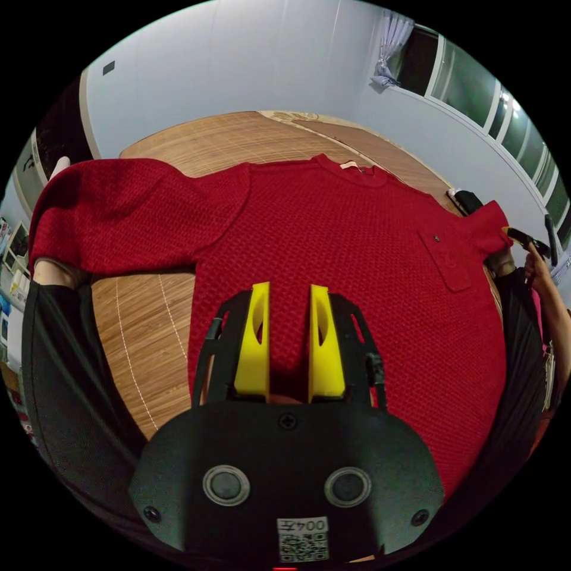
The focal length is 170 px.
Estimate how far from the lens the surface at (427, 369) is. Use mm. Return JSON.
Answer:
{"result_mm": 152}
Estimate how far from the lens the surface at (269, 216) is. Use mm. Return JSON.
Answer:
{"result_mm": 219}
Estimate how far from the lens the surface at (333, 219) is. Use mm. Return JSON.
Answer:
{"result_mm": 234}
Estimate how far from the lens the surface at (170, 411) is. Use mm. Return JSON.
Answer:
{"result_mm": 117}
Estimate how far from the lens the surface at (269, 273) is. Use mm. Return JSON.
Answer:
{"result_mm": 183}
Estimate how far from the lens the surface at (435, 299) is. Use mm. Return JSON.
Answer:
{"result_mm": 197}
